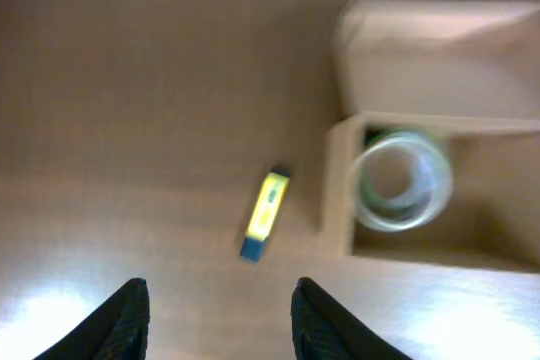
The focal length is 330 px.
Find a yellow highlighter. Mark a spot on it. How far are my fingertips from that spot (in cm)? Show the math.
Where the fingertips would meet: at (224, 295), depth ≈ 9.5 cm
Yellow highlighter: at (278, 178), depth ≈ 38.4 cm
Ahead = object depth − fingertip depth = 38.4 − 9.5 = 28.9 cm
Right of the fingertips ≈ 6.1 cm
Down from the fingertips ≈ -3.6 cm
Distance = √(ahead² + right² + down²) = √(28.9² + 6.1² + (-3.6)²) = 29.8 cm
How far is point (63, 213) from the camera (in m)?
0.43
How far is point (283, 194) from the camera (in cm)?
39.2
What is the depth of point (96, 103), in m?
0.41
